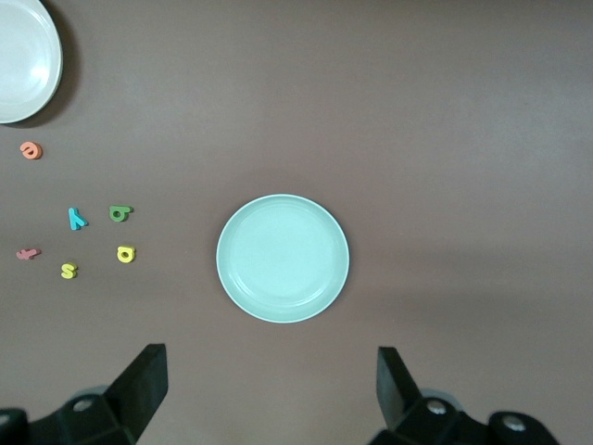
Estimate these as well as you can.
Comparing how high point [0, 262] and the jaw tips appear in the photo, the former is higher.
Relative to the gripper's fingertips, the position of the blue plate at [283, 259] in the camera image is higher.
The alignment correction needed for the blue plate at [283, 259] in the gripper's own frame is 1 cm to the left and 4 cm down.
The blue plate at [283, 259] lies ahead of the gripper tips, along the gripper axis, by 39 cm.
